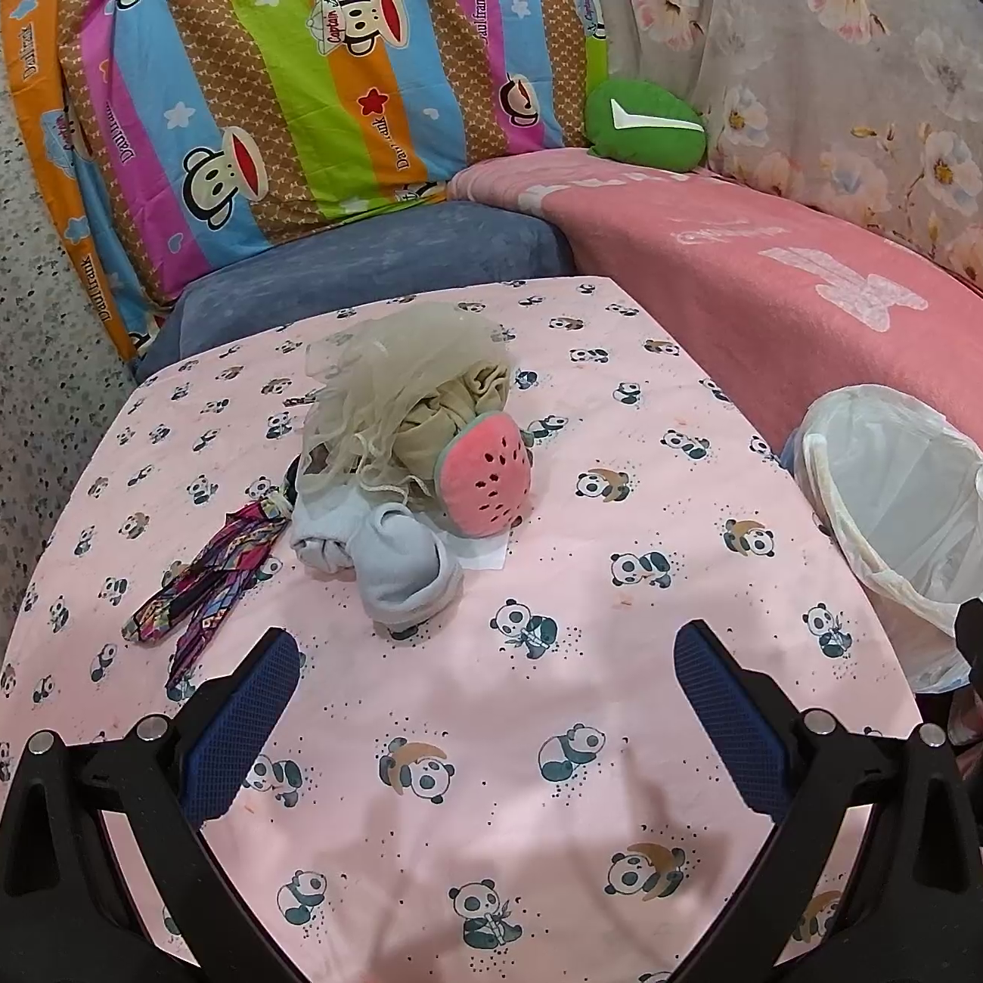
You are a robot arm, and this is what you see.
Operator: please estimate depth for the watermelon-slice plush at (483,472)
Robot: Somewhere near 23.3 centimetres.
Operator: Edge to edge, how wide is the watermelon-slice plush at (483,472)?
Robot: I'd say 5.6 centimetres.
